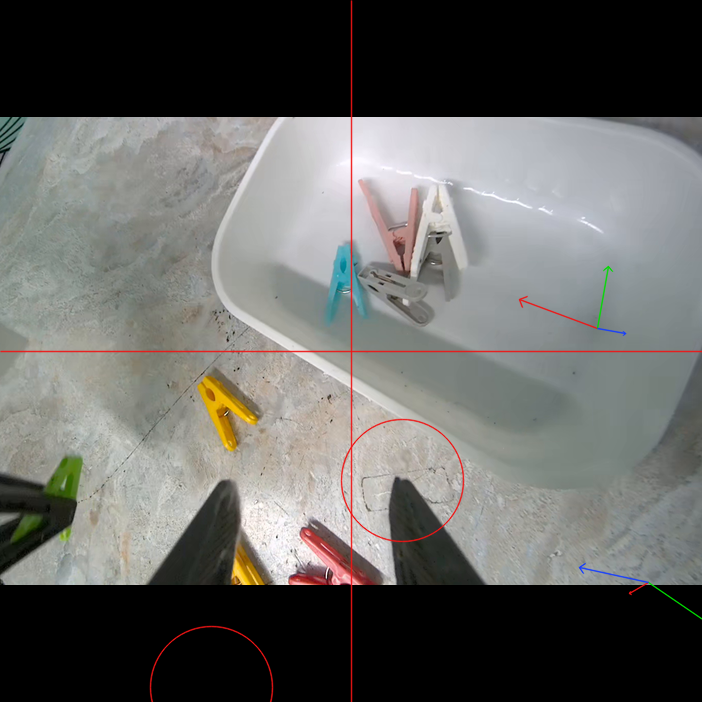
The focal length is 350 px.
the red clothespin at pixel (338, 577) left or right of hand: right
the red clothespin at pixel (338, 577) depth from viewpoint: 209 mm
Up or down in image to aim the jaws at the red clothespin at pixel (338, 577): down
